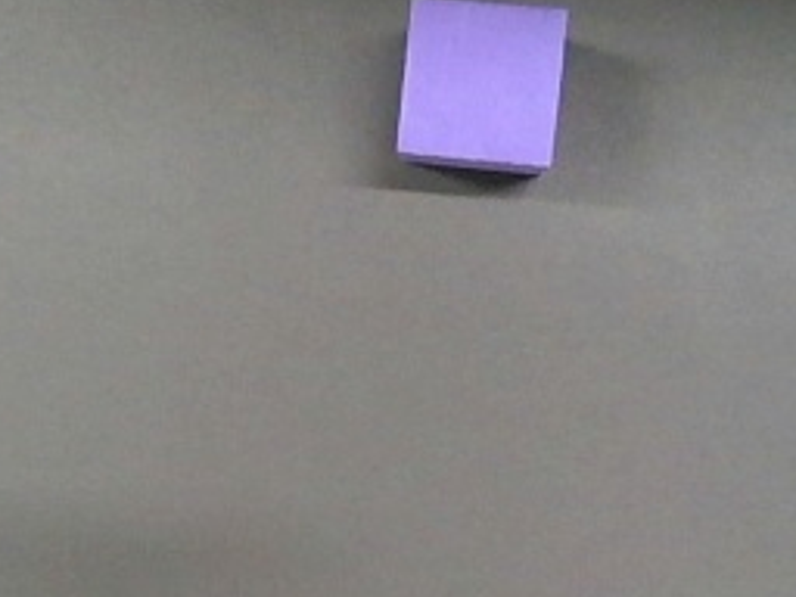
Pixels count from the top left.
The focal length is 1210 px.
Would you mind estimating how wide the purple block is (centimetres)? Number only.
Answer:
5.9
